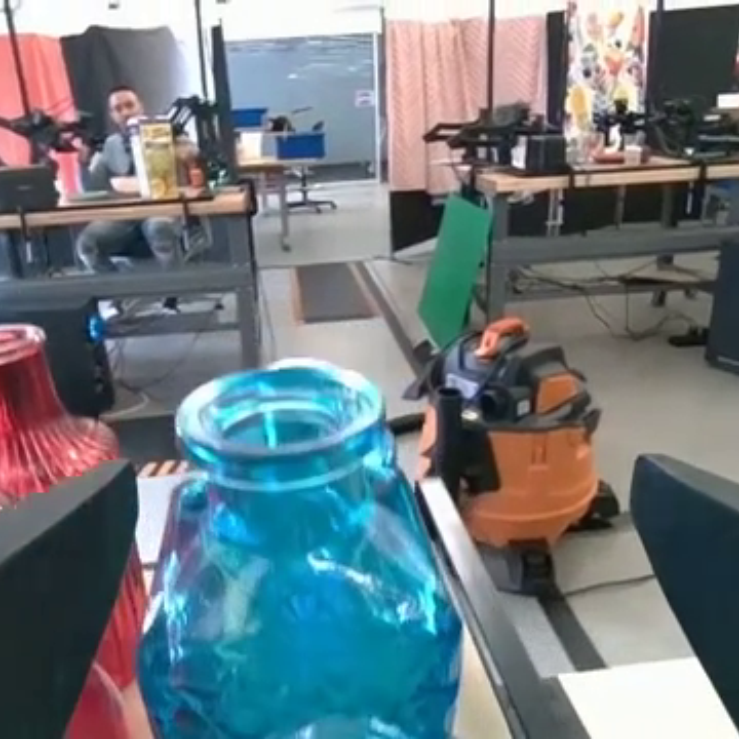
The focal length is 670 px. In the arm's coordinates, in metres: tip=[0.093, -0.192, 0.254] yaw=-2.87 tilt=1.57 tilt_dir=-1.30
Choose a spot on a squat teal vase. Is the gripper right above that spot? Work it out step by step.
Squat teal vase: pixel (300, 645)
Where the gripper would land: (400, 662)
Offset right in the image ~ -0.018 m
Offset up in the image ~ 0.000 m
Image right, in the arm's axes = (cos(yaw), sin(yaw)) = (cos(-2.87), sin(-2.87)) = (-0.963, -0.268)
Image up, in the arm's axes = (-sin(yaw), cos(yaw)) = (0.268, -0.963)
Move = offset right * image right + offset up * image up = -0.018 * (-0.963, -0.268) + 0.000 * (0.268, -0.963) = (0.017, 0.005) m
Target = tip + move = (0.093, -0.192) + (0.017, 0.005) = (0.110, -0.187) m
Length of the move = sqrt(0.017**2 + 0.005**2) = 0.018 m
Lined up (within 0.02 m)? 0.018 < 0.02, so yes
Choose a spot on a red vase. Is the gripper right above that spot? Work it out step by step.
Red vase: pixel (27, 444)
Where the gripper would land: (400, 662)
Offset right in the image ~ -0.104 m
Offset up in the image ~ 0.085 m
Image right, in the arm's axes = (cos(yaw), sin(yaw)) = (cos(-2.87), sin(-2.87)) = (-0.963, -0.268)
Image up, in the arm's axes = (-sin(yaw), cos(yaw)) = (0.268, -0.963)
Move = offset right * image right + offset up * image up = -0.104 * (-0.963, -0.268) + 0.085 * (0.268, -0.963) = (0.123, -0.054) m
Target = tip + move = (0.093, -0.192) + (0.123, -0.054) = (0.216, -0.246) m
Length of the move = sqrt(0.123**2 + (-0.054)**2) = 0.134 m
Lined up (within 0.02 m)? 0.134 >= 0.02, so no
